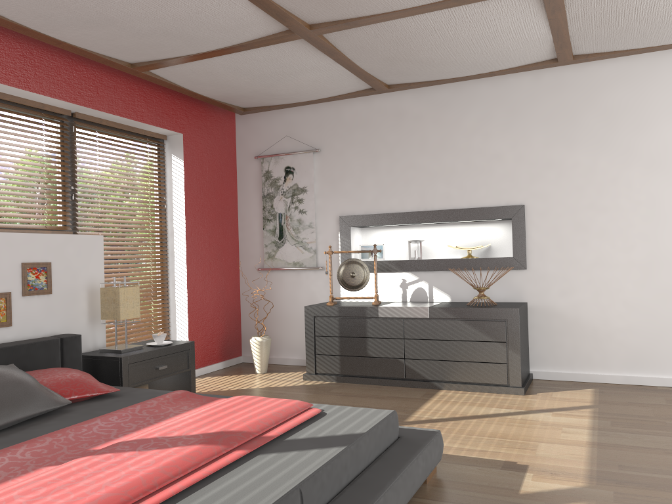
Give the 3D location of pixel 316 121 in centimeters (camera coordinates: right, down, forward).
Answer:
(-18, -120, 536)

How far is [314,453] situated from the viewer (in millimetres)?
2053

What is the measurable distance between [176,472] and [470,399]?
8.57 ft

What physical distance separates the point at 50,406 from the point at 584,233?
3.74 m

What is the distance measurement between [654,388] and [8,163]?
4666 millimetres

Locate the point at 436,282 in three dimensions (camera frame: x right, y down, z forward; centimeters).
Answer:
(84, 26, 490)

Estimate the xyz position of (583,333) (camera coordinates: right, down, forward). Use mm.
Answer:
(1877, 621, 4422)

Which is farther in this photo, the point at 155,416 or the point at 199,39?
the point at 199,39

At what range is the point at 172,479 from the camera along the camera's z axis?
1755mm

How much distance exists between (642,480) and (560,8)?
2478mm

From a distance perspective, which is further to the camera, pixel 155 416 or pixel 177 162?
pixel 177 162

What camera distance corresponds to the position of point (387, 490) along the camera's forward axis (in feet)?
6.65

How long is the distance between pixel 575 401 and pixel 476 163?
6.50 ft

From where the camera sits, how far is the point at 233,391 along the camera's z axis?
14.6 feet

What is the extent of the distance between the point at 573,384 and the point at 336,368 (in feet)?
5.90

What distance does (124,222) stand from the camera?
15.1 ft

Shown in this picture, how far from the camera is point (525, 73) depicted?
4.59 m

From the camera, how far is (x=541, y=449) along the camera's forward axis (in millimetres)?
2927

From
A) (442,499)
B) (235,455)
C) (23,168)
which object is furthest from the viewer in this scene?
(23,168)

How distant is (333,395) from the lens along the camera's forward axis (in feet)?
13.8

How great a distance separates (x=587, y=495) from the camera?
93.3 inches

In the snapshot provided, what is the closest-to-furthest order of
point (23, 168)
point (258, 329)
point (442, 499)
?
point (442, 499) < point (23, 168) < point (258, 329)

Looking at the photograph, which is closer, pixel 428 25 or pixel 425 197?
pixel 428 25
